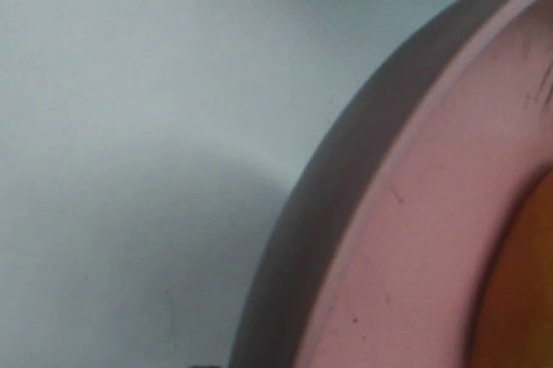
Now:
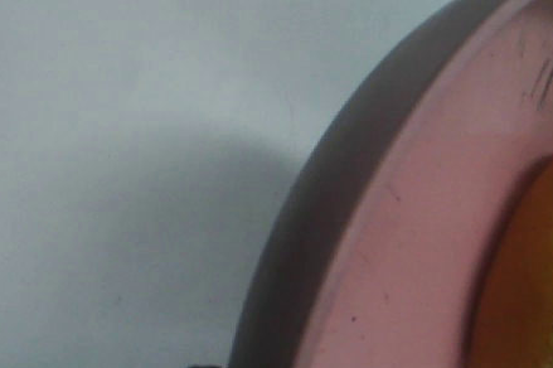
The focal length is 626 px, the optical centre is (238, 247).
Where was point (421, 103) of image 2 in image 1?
moved
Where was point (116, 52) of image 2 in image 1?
out of view
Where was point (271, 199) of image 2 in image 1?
out of view
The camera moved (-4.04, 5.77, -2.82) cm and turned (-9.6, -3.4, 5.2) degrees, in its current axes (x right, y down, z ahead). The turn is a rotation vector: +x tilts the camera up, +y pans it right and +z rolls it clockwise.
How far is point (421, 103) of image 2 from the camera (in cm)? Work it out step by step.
Same point in image 1: it moved, so can't triangulate
Depth ≈ 9.5 cm
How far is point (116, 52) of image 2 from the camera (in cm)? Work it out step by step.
Same point in image 1: out of view, so can't triangulate
Depth ≈ 25.1 cm
